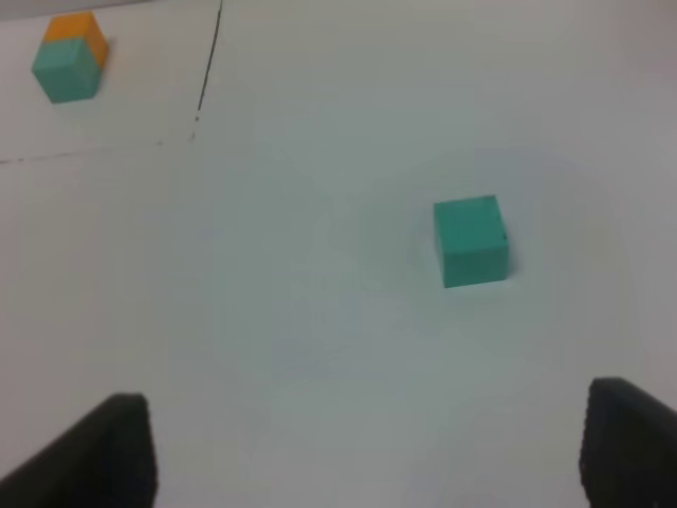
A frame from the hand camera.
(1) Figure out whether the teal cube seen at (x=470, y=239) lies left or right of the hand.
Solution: The teal cube seen at (x=470, y=239) is positioned to the gripper's right.
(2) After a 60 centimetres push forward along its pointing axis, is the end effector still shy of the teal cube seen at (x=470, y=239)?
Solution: No
